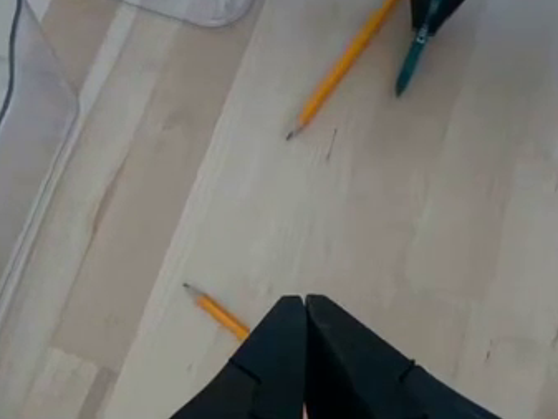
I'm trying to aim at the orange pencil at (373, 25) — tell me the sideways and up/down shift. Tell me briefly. Adjust 2.7 inches right and 2.5 inches up.
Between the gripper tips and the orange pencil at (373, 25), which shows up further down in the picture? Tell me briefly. The gripper tips are further down in the picture.
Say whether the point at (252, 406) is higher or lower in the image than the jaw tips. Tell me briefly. The point at (252, 406) is lower in the image.
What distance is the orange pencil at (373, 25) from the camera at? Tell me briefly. Roughly 14.0 inches.
